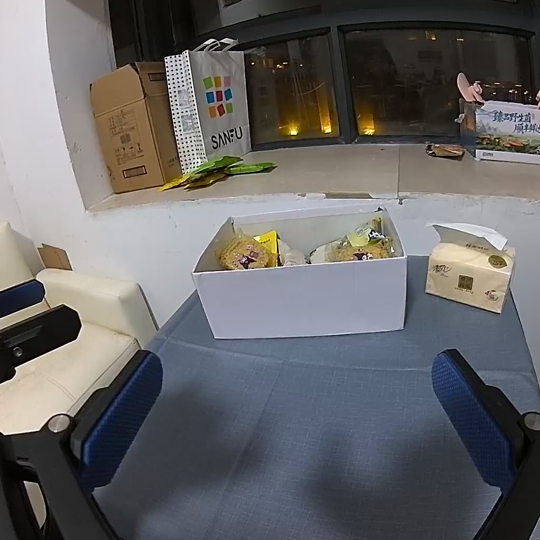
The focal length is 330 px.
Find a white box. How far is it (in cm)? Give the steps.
Position in the image: (305, 301)
Opposite edges: (192, 279), (406, 265)
Size in the image = √((406 - 192)² + (279 - 265)²) = 214 px
Real size ≈ 27.9 cm
Distance = focal length × real size / size in the image = 330 × 27.9 / 214 = 43.0 cm
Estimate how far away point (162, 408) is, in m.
0.37
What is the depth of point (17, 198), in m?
1.00
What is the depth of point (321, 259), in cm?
52.5
